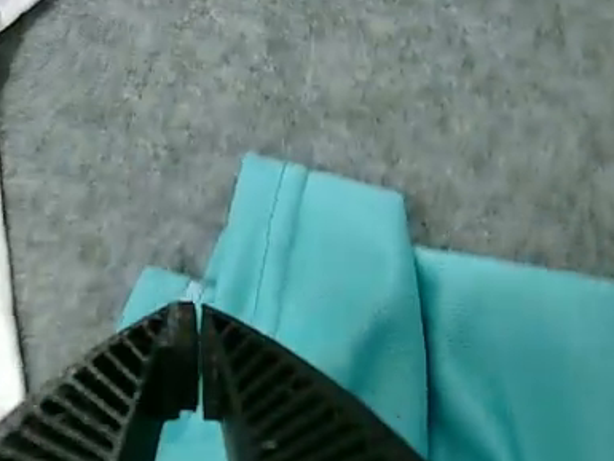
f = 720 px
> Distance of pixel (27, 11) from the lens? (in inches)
9.2
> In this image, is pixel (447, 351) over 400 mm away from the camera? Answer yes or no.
No
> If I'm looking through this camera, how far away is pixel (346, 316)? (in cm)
19.8
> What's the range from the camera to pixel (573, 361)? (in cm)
20.1
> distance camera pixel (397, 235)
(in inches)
8.1
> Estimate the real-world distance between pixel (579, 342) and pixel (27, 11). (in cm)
19.6
